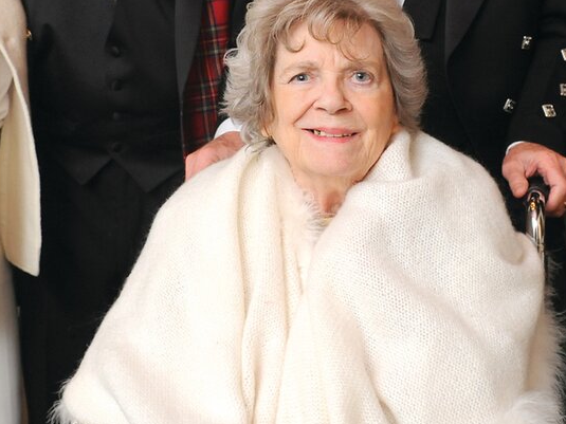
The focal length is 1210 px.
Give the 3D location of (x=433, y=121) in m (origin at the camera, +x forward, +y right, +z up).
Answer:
(2.19, 0.27, 0.17)

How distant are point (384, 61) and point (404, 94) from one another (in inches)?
2.5

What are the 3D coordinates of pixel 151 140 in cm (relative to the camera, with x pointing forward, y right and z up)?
(242, -26, 14)

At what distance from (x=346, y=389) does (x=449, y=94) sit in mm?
664

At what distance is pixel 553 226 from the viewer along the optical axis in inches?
85.4

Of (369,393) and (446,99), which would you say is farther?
(446,99)

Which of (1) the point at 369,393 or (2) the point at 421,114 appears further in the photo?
(2) the point at 421,114

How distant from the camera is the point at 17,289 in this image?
2571 millimetres

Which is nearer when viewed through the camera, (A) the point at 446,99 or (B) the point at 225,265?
(B) the point at 225,265

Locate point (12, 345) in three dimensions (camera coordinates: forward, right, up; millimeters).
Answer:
(2441, -534, -260)

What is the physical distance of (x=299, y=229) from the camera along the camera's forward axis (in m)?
1.88

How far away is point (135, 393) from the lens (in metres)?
1.78

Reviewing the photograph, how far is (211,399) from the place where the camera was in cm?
176

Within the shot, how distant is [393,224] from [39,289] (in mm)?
974

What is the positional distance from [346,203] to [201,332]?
11.4 inches

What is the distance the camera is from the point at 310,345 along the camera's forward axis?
176 centimetres

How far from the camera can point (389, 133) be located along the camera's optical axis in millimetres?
1912

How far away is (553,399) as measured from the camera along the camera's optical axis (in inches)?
71.5

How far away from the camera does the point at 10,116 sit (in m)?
2.34

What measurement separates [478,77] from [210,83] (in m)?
0.57

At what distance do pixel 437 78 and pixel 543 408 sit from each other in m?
0.65
